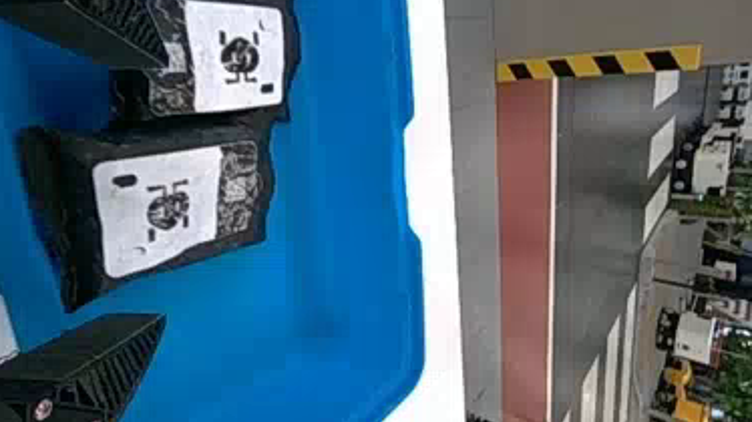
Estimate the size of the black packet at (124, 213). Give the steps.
True span ≈ 11.6 cm
Endpoints: (38, 220), (268, 204)
Span in the image = sqrt((268 - 38)^2 + (220 - 204)^2) = 231 px
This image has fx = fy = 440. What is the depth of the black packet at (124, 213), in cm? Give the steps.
Depth = focal length * true span / span in the image = 440 * 11.6 / 231 = 22.1 cm
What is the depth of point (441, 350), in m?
0.520
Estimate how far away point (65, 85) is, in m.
0.211
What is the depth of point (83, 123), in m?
0.219
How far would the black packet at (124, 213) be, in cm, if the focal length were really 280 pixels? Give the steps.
Depth = focal length * true span / span in the image = 280 * 11.6 / 231 = 14.1 cm
